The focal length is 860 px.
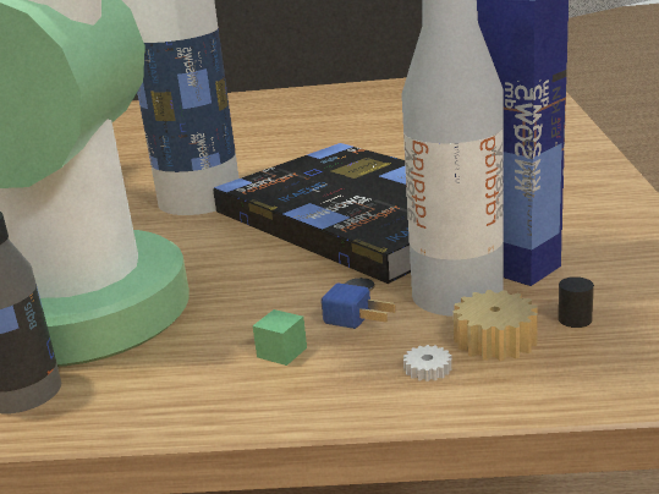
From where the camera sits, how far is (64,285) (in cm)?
54.0

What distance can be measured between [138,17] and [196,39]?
48mm

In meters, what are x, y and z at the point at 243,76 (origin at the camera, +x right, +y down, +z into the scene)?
(-0.112, -0.224, 1.132)

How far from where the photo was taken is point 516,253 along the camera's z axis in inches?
22.62

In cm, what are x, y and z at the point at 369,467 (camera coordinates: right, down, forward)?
(2.1, 11.5, 44.9)

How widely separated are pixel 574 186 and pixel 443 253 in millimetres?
248

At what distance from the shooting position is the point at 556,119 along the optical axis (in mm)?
547

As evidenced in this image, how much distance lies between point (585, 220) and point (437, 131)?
0.218 meters

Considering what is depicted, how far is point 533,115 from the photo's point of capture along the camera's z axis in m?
0.527

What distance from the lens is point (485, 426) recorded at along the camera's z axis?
443mm

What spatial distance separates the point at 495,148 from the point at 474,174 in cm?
2.0

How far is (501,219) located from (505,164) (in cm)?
3.9

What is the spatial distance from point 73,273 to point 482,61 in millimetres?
280

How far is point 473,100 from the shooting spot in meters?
0.493

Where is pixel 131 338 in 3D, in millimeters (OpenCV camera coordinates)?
(-125, 57, 540)

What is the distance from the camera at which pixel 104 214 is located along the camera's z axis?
21.24 inches

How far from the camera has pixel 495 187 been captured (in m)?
0.523

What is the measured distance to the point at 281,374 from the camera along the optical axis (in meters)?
0.504
